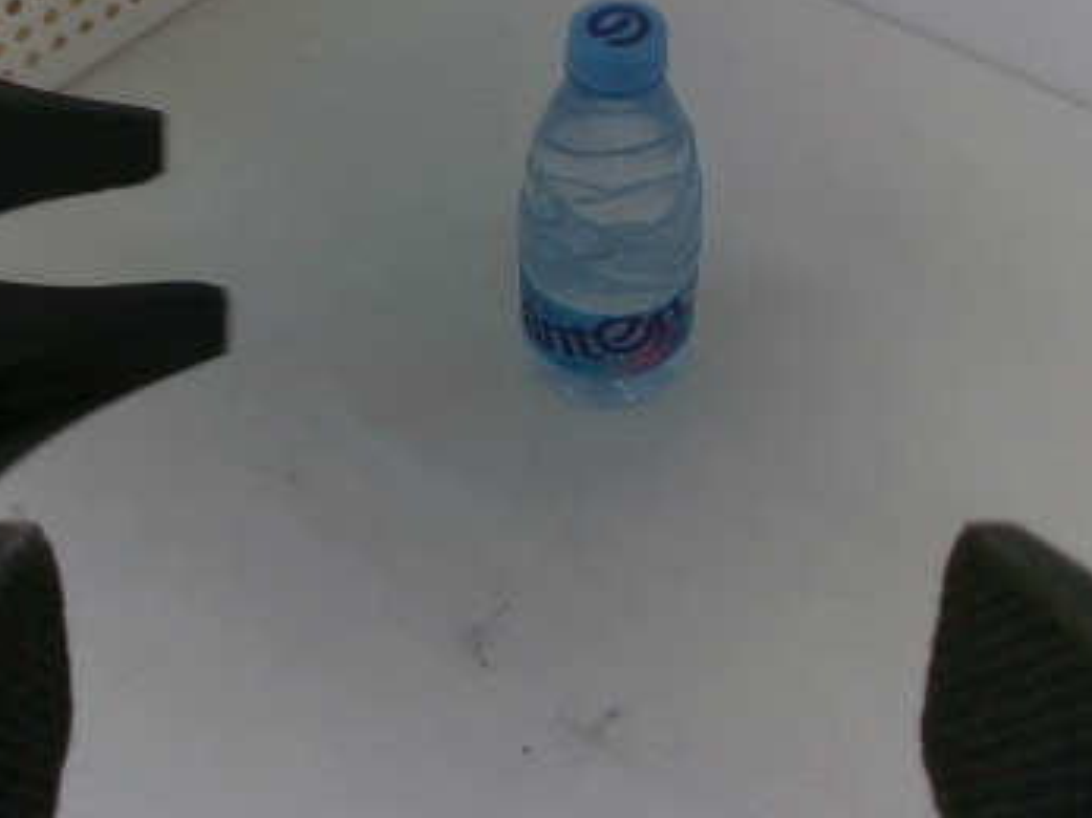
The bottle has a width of 2.3 inches.
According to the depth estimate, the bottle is 17.6 inches from the camera.
